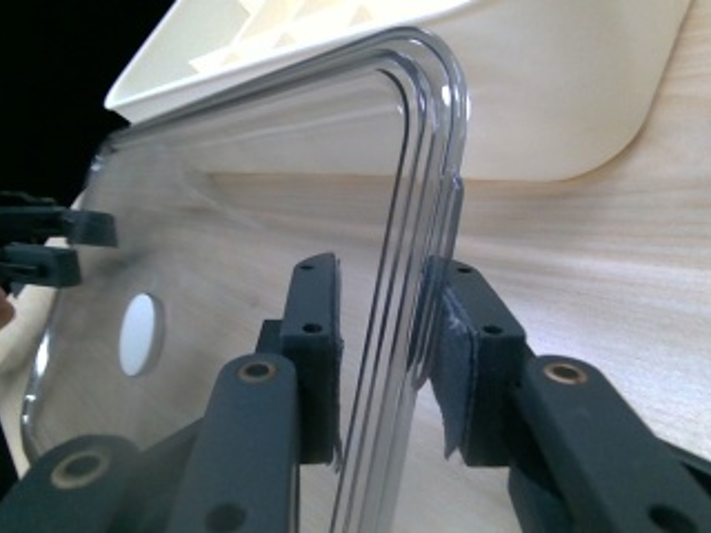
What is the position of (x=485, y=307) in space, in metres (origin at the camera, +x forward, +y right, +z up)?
(0.083, 0.022, -0.007)

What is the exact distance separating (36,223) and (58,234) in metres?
0.015

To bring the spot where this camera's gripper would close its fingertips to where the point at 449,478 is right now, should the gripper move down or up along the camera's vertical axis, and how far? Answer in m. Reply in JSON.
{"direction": "down", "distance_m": 0.049}

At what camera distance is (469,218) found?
17.5 cm

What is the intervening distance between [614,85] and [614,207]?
3.5 cm

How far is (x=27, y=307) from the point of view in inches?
17.34

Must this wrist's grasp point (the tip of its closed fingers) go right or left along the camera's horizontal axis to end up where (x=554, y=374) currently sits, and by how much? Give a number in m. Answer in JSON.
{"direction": "right", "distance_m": 0.025}

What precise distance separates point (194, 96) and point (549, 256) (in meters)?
0.172

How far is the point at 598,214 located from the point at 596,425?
0.336 ft

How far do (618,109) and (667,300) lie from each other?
5.5 cm

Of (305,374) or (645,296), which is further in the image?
(645,296)

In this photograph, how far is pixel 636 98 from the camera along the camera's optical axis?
14.1 cm

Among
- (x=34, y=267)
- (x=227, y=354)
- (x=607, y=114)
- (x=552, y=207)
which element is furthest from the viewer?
(x=34, y=267)

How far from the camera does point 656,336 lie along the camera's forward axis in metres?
0.123

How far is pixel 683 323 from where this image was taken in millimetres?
121

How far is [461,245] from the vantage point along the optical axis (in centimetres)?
17.2

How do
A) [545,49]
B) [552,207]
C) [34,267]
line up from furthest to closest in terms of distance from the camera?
[34,267] → [552,207] → [545,49]

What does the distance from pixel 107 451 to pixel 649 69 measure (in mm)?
164

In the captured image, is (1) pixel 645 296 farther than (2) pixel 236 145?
No

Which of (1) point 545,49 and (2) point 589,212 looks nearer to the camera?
(1) point 545,49

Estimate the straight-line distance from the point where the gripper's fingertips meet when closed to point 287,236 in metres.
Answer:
0.132

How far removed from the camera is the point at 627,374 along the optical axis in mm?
122

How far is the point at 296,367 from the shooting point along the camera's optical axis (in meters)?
0.076

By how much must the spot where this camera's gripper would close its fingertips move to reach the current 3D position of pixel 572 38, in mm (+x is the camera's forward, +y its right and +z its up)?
(3, 46, 63)

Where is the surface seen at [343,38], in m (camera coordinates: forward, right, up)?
(0.127, -0.003, 0.060)

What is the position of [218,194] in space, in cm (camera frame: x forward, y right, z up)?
(30.0, -8.6, 4.5)

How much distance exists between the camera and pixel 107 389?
0.271m
